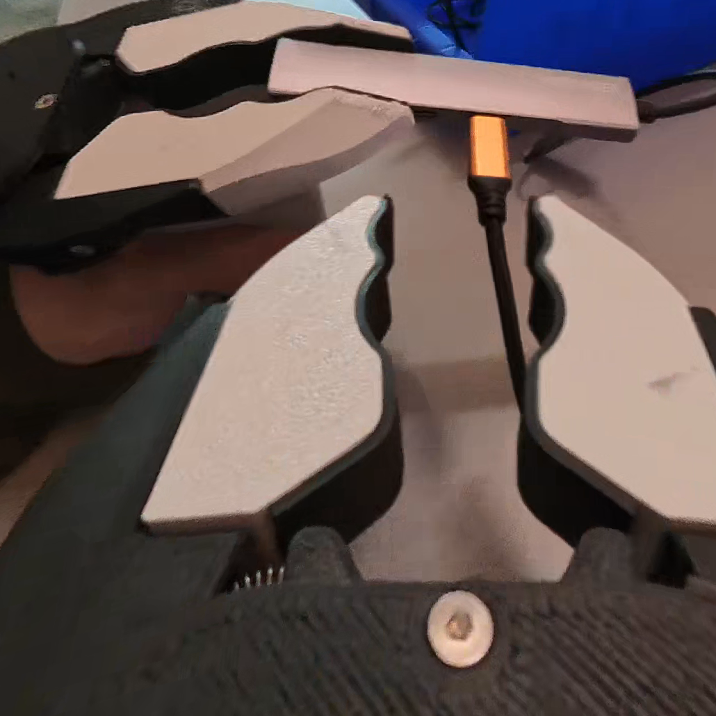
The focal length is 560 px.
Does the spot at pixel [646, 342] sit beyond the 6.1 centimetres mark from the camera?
yes
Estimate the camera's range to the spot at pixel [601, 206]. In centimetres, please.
26.3 centimetres
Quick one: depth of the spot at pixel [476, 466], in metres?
0.210 metres
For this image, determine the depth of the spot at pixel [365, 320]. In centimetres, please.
9.3 centimetres
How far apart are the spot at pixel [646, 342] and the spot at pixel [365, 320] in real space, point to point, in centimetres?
4.5 centimetres
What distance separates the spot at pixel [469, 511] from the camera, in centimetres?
20.3 centimetres
